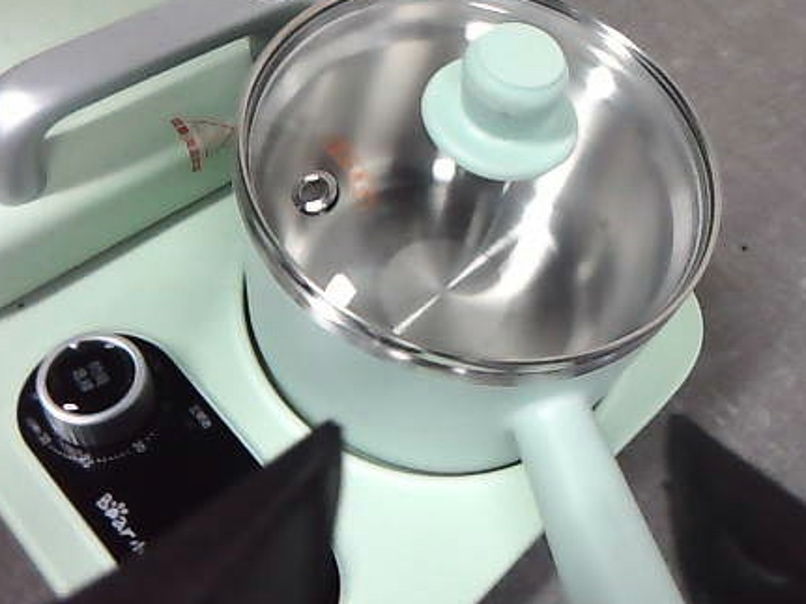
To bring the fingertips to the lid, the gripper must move 1.0 cm left, 0.4 cm up and 13.6 cm forward.
